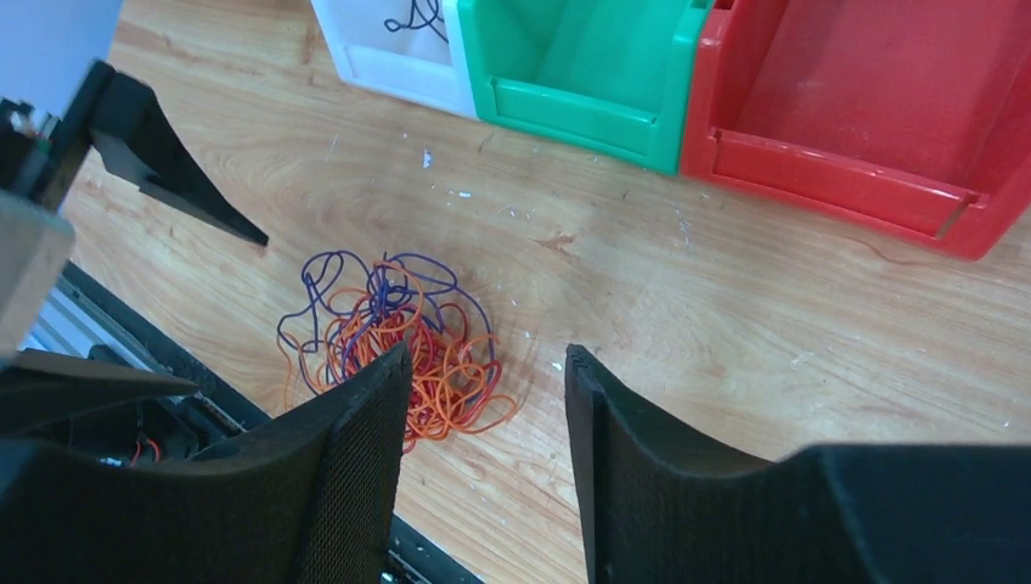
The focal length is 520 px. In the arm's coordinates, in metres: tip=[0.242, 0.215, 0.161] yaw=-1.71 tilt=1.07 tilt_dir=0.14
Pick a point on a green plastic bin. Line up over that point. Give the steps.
Green plastic bin: at (581, 63)
Going straight down, the gripper lands at: (627, 359)
Error right in the picture ≈ -0.020 m
Error up in the picture ≈ 0.173 m
Picture right, in the arm's axes = (cos(yaw), sin(yaw)) = (cos(-1.71), sin(-1.71)) = (-0.139, -0.990)
Picture up, in the arm's axes = (-sin(yaw), cos(yaw)) = (0.990, -0.139)
Move = error right × picture right + error up × picture up = -0.020 × (-0.139, -0.990) + 0.173 × (0.990, -0.139) = (0.174, -0.004) m
Target = tip + move = (0.242, 0.215) + (0.174, -0.004) = (0.416, 0.211) m
Length of the move = √(0.174² + (-0.004)²) = 0.174 m
Lined up before the move (within 0.02 m)? 0.174 ≥ 0.02, so no
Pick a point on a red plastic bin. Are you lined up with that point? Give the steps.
Red plastic bin: at (861, 106)
Going straight down, the gripper lands at: (627, 359)
Error right in the picture ≈ 0.115 m
Error up in the picture ≈ 0.116 m
Picture right, in the arm's axes = (cos(yaw), sin(yaw)) = (cos(-1.71), sin(-1.71)) = (-0.139, -0.990)
Picture up, in the arm's axes = (-sin(yaw), cos(yaw)) = (0.990, -0.139)
Move = error right × picture right + error up × picture up = 0.115 × (-0.139, -0.990) + 0.116 × (0.990, -0.139) = (0.099, -0.130) m
Target = tip + move = (0.242, 0.215) + (0.099, -0.130) = (0.341, 0.085) m
Length of the move = √(0.099² + (-0.130)²) = 0.163 m
Lined up (within 0.02 m)? 0.163 ≥ 0.02, so no
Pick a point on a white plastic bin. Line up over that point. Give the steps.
White plastic bin: at (406, 63)
Going straight down, the gripper lands at: (627, 359)
Error right in the picture ≈ -0.117 m
Error up in the picture ≈ 0.177 m
Picture right, in the arm's axes = (cos(yaw), sin(yaw)) = (cos(-1.71), sin(-1.71)) = (-0.139, -0.990)
Picture up, in the arm's axes = (-sin(yaw), cos(yaw)) = (0.990, -0.139)
Move = error right × picture right + error up × picture up = -0.117 × (-0.139, -0.990) + 0.177 × (0.990, -0.139) = (0.191, 0.091) m
Target = tip + move = (0.242, 0.215) + (0.191, 0.091) = (0.433, 0.306) m
Length of the move = √(0.191² + 0.091²) = 0.212 m
Lined up before the move (within 0.02 m)? 0.212 ≥ 0.02, so no
